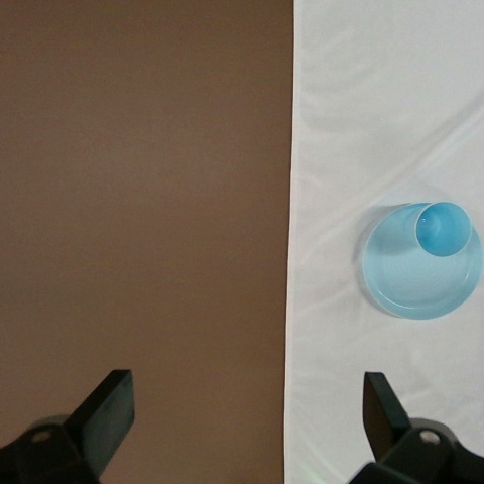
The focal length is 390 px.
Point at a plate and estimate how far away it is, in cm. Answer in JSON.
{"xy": [415, 284], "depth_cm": 61.6}
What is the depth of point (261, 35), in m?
0.577
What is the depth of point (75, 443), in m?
0.111
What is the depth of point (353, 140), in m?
0.593
